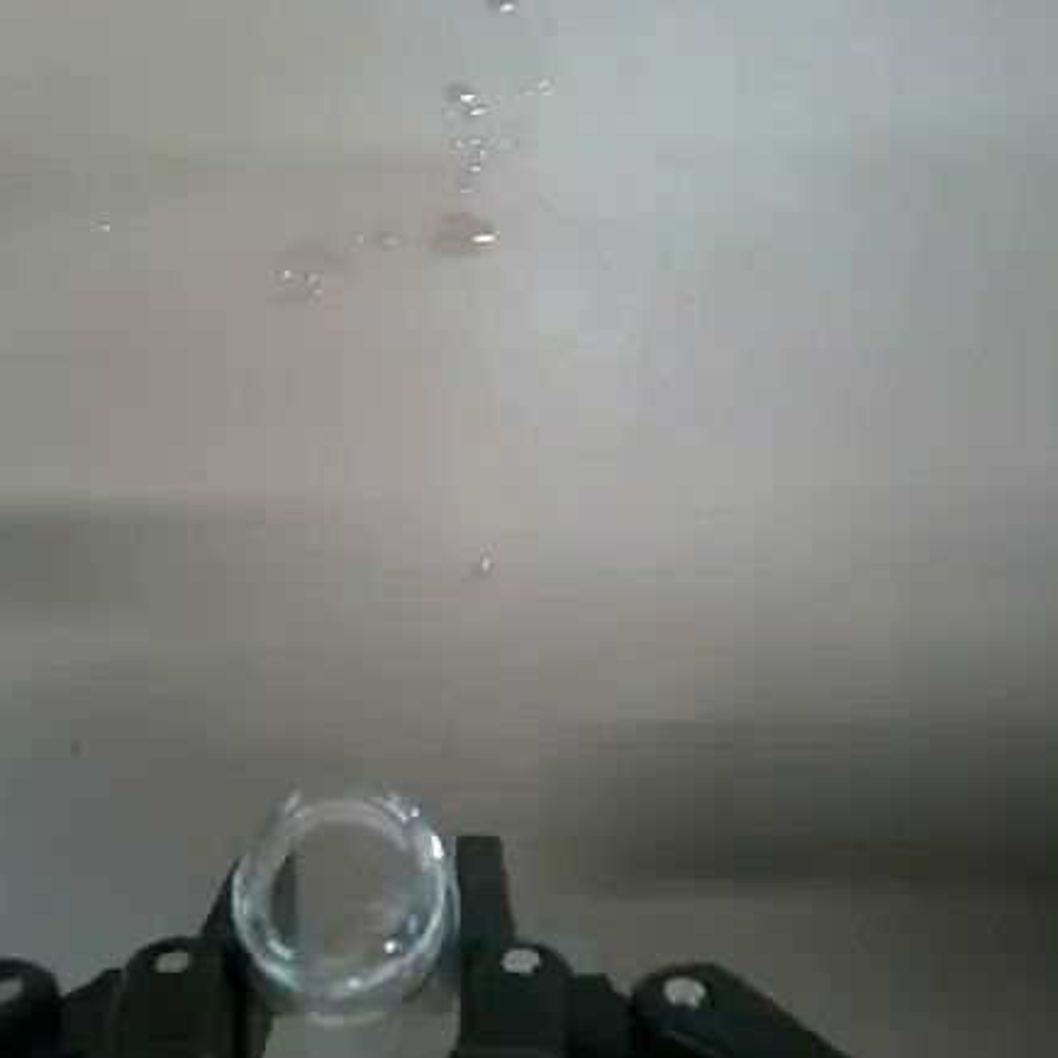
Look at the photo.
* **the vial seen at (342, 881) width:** 29 millimeters
